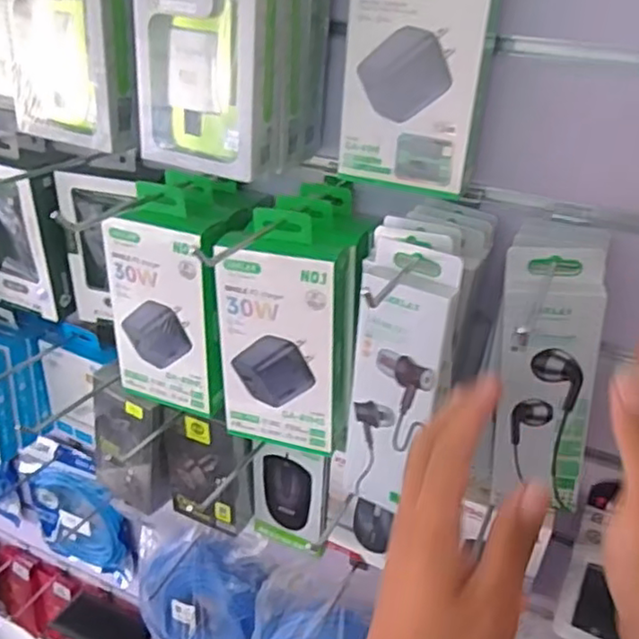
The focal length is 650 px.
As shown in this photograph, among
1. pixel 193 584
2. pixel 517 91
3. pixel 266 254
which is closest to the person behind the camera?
pixel 266 254

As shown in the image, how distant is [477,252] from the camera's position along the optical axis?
0.440 metres

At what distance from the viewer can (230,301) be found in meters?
0.478

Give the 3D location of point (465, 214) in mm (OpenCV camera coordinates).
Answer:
(106, -77, 477)

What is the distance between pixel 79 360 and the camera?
0.714 meters

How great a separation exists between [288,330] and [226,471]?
0.242 m

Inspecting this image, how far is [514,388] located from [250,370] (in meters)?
0.194

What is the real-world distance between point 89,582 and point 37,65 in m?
0.808

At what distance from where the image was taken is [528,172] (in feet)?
1.719

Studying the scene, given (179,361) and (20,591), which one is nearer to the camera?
(179,361)

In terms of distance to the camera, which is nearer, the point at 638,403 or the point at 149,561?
the point at 638,403

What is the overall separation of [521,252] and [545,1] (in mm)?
226

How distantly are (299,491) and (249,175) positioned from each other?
1.110ft

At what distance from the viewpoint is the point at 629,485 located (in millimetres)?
302

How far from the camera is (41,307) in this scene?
66.1cm

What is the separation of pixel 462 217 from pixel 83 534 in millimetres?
720

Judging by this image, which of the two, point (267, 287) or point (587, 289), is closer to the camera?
point (587, 289)

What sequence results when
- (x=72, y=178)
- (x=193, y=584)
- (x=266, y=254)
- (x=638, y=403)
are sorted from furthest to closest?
(x=193, y=584) > (x=72, y=178) > (x=266, y=254) > (x=638, y=403)

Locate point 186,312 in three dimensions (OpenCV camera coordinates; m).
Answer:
(-0.104, -0.005, 0.508)

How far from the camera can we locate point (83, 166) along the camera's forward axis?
0.590 meters

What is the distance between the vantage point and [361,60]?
42.6 centimetres

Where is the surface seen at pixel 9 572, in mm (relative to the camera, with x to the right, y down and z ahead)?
(-502, 409, 1058)

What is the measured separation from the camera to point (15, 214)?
626 mm
